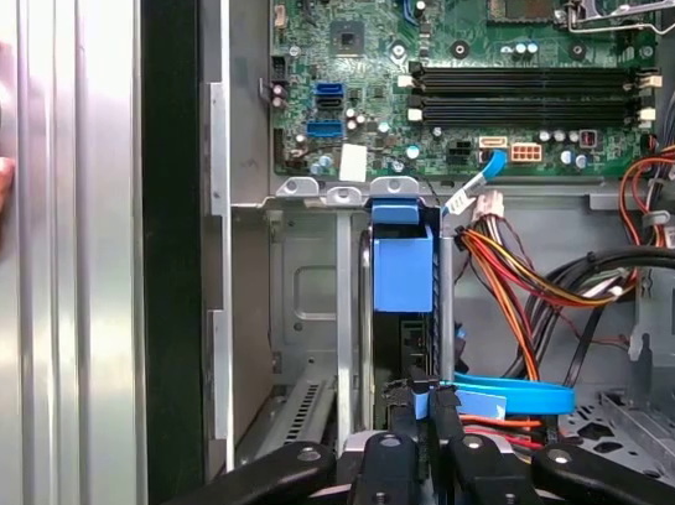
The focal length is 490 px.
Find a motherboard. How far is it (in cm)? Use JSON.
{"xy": [426, 50], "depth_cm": 31.6}
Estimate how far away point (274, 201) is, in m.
0.184
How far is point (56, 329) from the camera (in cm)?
33.9
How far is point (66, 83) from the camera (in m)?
0.336
